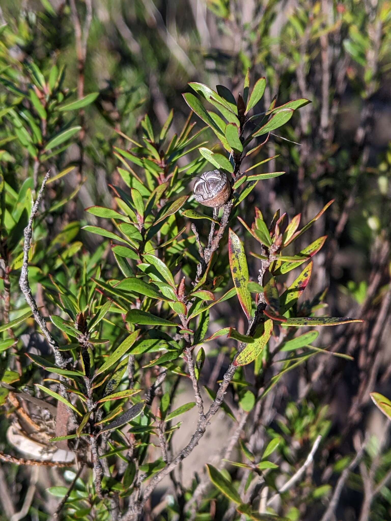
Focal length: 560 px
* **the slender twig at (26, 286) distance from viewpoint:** 18.6 cm
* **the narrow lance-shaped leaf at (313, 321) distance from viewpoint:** 19.1 cm
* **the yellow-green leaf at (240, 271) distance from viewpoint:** 19.8 cm
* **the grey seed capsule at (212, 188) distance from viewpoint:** 19.3 cm
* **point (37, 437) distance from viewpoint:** 26.2 cm
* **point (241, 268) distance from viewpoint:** 19.8 cm
